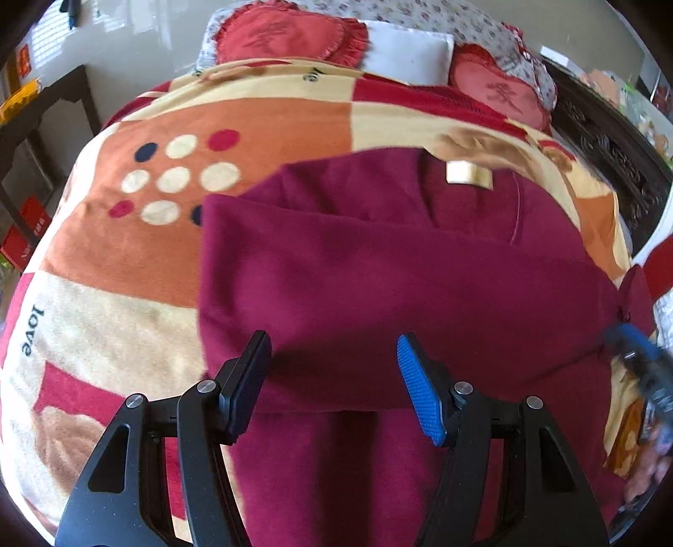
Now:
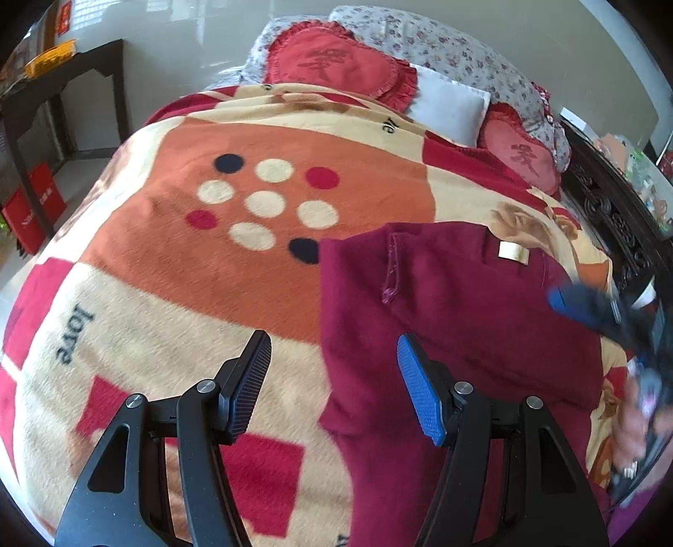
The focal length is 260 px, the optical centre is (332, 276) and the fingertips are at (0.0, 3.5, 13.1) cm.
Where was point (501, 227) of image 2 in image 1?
[450, 149]
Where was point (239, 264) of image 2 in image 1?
[146, 242]
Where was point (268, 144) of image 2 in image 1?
[181, 124]
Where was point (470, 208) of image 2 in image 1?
[405, 134]
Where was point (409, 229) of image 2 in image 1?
[312, 167]
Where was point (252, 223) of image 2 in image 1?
[161, 201]
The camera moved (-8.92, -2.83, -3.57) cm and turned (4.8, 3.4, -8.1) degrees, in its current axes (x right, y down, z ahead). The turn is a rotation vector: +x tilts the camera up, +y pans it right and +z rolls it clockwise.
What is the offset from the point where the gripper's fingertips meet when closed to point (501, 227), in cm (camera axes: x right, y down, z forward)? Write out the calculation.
Match in image 1: (450, 149)
Lens distortion: too large to triangulate
Estimated depth ≈ 26.6 cm
Right of the camera ≈ 20.6 cm
Down from the camera ≈ -6.0 cm
Offset = (right, down, depth) − fingertips = (20.6, -6.0, 26.6) − (0.0, 3.5, 13.1) = (20.6, -9.5, 13.5) cm
Between the fingers? no
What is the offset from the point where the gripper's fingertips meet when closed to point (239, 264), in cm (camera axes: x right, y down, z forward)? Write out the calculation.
Match in image 1: (146, 242)
Lens distortion: too large to triangulate
Estimated depth ≈ 21.0 cm
Right of the camera ≈ -7.9 cm
Down from the camera ≈ -1.0 cm
Offset = (right, down, depth) − fingertips = (-7.9, -1.0, 21.0) − (0.0, 3.5, 13.1) = (-7.9, -4.5, 7.9) cm
Between the fingers? no
